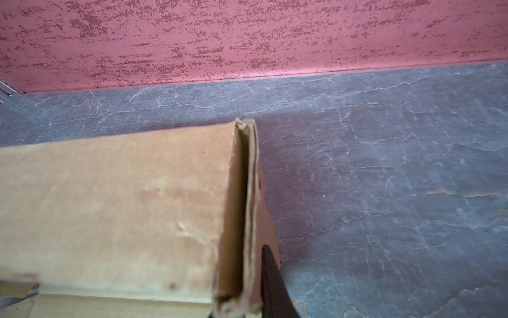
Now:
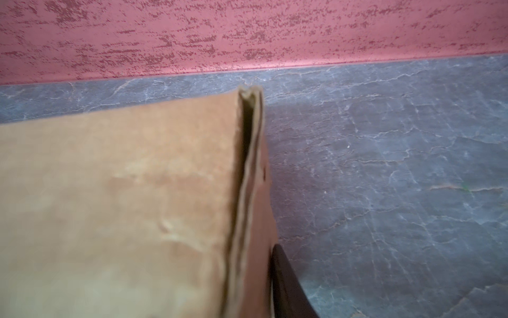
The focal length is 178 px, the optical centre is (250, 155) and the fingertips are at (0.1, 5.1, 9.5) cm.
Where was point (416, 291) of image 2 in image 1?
[407, 290]
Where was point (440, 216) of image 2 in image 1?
[433, 220]
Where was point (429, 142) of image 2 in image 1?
[426, 149]
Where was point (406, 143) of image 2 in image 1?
[403, 150]
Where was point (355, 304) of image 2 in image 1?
[350, 300]
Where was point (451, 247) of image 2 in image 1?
[443, 250]
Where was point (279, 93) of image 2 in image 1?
[283, 100]
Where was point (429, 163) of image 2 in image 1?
[425, 169]
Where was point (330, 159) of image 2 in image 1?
[329, 164]
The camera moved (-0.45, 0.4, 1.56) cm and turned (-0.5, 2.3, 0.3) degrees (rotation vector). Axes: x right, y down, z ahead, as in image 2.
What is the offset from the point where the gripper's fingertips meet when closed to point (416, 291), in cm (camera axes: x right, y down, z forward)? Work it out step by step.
Match in image 1: (407, 290)
Lens distortion: small
Without the rotation = (407, 290) rotated by (0.5, -2.3, -0.3) degrees = (394, 282)
Disparity in x = 394 − 416 = -22 px
Pixels from centre = 394 − 250 = 144 px
Depth = (focal length × move right − pixels from centre × move ahead) / disparity = (178 × (-0.45) − 144 × 1.56) / (-22) = (-80.1 − 224.64) / (-22) = -304.74 / (-22) = 13.9 cm
Right of the camera ≈ 13.0 cm
Down from the camera ≈ 9.9 cm
Offset = (right, down, depth) − fingertips = (13.0, 9.9, 13.9) − (0.1, 5.1, 9.5) = (12.9, 4.8, 4.4) cm
Between the fingers? no
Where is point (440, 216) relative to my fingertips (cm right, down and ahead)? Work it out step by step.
Match in image 1: (433, 220)
Lens distortion: small
Without the rotation = (433, 220) rotated by (0.5, -2.3, -0.3) degrees = (419, 215)
Disparity in x = 419 − 440 = -21 px
Pixels from centre = 419 − 250 = 169 px
Depth = (focal length × move right − pixels from centre × move ahead) / disparity = (178 × (-0.45) − 169 × 1.56) / (-21) = (-80.1 − 263.64) / (-21) = -343.74 / (-21) = 16.4 cm
Right of the camera ≈ 17.5 cm
Down from the camera ≈ 5.2 cm
Offset = (right, down, depth) − fingertips = (17.5, 5.2, 16.4) − (0.1, 5.1, 9.5) = (17.4, 0.1, 6.9) cm
Between the fingers? no
